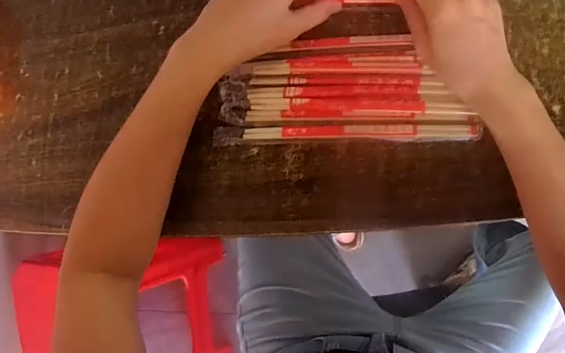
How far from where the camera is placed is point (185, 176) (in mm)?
348

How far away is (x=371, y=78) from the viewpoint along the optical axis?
321 millimetres

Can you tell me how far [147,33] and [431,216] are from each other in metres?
0.313

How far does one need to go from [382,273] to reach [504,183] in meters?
0.687

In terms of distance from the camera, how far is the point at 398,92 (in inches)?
12.45

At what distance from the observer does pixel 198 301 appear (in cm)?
93.4

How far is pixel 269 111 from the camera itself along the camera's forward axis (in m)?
0.335

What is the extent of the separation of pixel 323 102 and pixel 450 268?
80.0 cm

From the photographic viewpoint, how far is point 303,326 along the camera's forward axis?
51.6 cm

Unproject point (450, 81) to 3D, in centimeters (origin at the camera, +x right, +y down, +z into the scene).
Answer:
(12.2, -7.1, 28.0)

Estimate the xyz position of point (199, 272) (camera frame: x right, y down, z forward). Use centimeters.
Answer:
(-20.0, 22.3, 93.5)

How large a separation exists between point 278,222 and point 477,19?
0.712ft

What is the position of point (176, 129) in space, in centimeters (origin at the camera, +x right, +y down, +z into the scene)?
(-8.0, -3.4, 30.1)

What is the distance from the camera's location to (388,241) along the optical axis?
995mm

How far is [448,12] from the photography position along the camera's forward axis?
246mm

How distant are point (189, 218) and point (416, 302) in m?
0.371

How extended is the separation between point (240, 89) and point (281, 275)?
0.975 ft

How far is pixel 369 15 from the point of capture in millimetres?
332
